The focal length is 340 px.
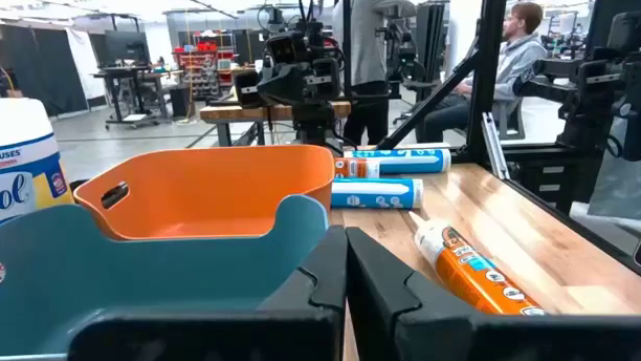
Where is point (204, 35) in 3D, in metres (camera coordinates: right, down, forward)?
(-1.665, -2.084, 4.876)

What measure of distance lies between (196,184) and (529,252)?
480 millimetres

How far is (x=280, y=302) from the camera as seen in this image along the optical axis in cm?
6.1

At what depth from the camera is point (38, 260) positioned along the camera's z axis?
0.986 feet

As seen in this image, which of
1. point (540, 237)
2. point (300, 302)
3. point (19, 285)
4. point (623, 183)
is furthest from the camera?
point (623, 183)

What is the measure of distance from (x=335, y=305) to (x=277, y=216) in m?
0.25

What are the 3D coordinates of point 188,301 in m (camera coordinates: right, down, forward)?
(-0.129, 0.117, 0.326)

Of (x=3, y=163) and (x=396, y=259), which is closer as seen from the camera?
(x=396, y=259)

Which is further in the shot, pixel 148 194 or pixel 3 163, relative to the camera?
pixel 148 194

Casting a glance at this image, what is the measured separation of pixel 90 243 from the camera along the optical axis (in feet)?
1.05

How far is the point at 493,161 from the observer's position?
0.74m

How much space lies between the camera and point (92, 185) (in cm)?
39.7

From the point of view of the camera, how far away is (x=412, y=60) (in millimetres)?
1838

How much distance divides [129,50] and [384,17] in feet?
14.89

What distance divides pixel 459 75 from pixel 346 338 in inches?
24.39

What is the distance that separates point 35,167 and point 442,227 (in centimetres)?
44.3

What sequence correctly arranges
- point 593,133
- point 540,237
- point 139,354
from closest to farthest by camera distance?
point 139,354 → point 540,237 → point 593,133

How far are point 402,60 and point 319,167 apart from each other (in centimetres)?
154.4

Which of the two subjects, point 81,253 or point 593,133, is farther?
point 593,133

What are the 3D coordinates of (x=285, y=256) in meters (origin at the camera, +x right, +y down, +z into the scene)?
(-0.032, 0.069, 0.309)

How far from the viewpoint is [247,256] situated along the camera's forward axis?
0.32 metres

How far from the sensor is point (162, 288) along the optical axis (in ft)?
1.06

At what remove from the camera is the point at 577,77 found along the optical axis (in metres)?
0.74
